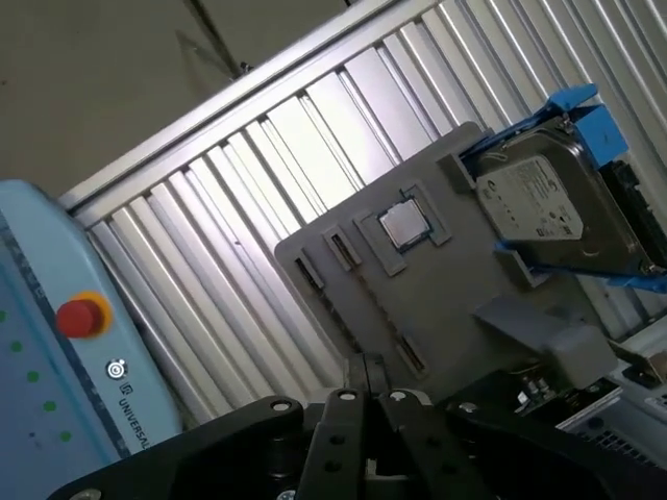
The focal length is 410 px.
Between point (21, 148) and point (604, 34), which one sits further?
point (21, 148)

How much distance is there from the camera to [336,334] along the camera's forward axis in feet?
1.174

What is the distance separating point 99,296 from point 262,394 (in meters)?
0.154

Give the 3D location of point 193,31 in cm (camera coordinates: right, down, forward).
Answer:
(-38.1, -60.3, 110.2)

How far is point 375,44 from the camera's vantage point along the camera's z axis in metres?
0.353

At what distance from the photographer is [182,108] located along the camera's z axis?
111.9cm

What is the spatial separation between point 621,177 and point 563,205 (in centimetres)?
3.7

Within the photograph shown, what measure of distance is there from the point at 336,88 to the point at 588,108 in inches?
8.08

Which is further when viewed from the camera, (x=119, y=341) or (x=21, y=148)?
(x=21, y=148)

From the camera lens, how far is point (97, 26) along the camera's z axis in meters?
1.093

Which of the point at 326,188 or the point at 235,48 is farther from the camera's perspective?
the point at 235,48

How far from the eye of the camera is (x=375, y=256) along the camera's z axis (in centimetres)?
35.0

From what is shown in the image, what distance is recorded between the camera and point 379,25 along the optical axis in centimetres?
34.9

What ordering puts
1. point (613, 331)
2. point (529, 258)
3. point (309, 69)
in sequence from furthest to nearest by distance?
point (613, 331), point (309, 69), point (529, 258)

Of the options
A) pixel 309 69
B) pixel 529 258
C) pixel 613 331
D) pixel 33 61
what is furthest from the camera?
pixel 33 61

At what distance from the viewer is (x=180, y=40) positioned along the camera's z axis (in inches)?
43.37

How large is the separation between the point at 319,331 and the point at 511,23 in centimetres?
31.5

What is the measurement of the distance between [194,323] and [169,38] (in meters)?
1.033

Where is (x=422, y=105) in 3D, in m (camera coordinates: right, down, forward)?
(0.076, -0.129, 0.354)

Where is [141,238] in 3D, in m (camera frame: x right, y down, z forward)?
(-0.167, -0.015, 0.355)

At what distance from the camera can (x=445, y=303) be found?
0.358m

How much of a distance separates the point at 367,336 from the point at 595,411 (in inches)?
7.22

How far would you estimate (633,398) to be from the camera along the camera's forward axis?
0.996ft
